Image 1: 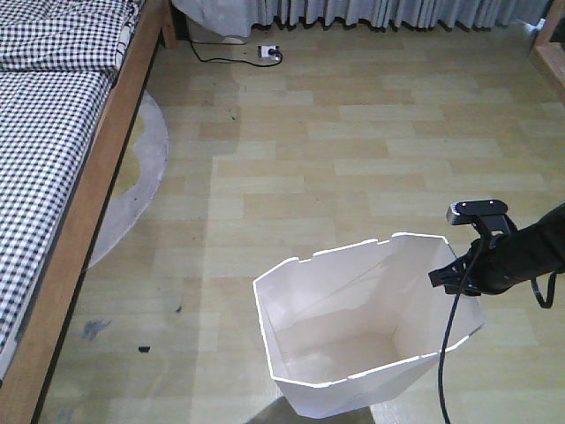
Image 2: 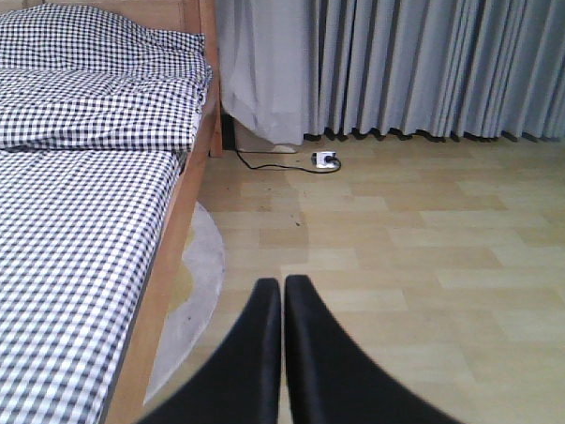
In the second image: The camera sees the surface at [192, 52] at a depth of 6 ft.
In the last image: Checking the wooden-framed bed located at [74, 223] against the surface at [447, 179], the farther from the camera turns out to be the surface at [447, 179].
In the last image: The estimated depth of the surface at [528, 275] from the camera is 5 ft.
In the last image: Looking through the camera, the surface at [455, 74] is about 8 ft away.
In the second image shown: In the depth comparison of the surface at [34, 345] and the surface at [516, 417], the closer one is the surface at [34, 345].
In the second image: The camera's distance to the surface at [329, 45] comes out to 7 ft.
